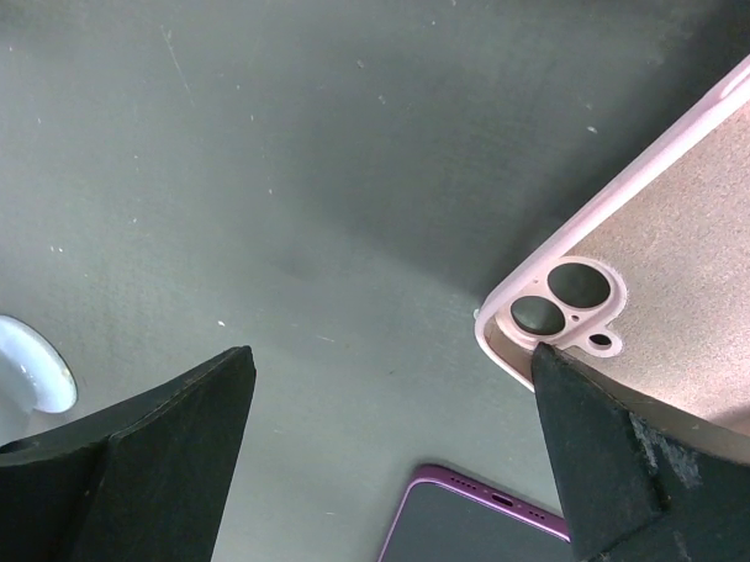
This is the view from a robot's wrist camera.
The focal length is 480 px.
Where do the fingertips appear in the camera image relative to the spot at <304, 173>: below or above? In the camera image, the fingertips are below the spot at <304, 173>.
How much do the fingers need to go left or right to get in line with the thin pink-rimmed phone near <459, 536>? Should be 2.9 centimetres right.
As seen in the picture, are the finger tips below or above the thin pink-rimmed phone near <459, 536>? In the picture, the finger tips are above the thin pink-rimmed phone near <459, 536>.
